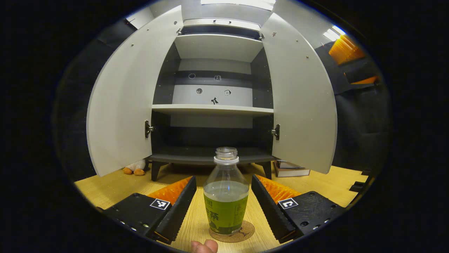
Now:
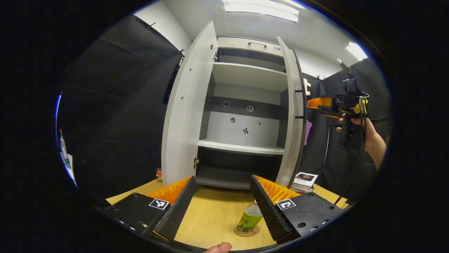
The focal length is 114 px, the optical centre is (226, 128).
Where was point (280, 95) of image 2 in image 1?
[249, 65]
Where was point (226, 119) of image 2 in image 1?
[192, 91]
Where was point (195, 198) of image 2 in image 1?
[160, 185]
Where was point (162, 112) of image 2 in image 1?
hidden
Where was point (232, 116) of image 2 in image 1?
[198, 87]
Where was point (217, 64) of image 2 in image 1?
[181, 37]
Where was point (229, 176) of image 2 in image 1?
[198, 152]
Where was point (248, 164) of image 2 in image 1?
[223, 141]
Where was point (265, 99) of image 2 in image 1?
[233, 69]
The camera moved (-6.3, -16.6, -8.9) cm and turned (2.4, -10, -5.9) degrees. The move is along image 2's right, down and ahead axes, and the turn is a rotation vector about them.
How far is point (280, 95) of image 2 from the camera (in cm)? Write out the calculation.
In image 1: (249, 65)
Lens distortion: too large to triangulate
Depth: about 73.0 cm
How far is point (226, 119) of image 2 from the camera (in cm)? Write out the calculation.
In image 1: (192, 91)
Lens distortion: too large to triangulate
Depth: about 72.9 cm
